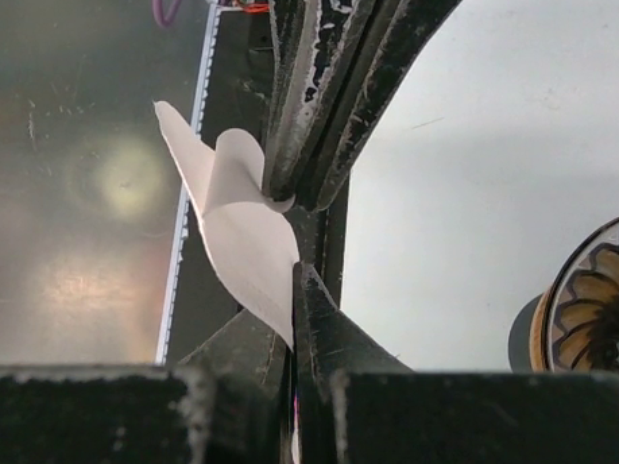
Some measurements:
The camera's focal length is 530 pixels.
Tell me the distance from the viewpoint to point [537, 142].
=> 40cm
In this image, which is closer: point [411, 236] or point [35, 39]?
=> point [411, 236]
Distance of point [34, 111] from the lens?
=> 53cm
Figure out whether point [368, 65] or point [169, 169] is nearer the camera.
=> point [368, 65]
Tell me how far into the scene point [207, 77] sits, measured from the camera.
=> 49cm
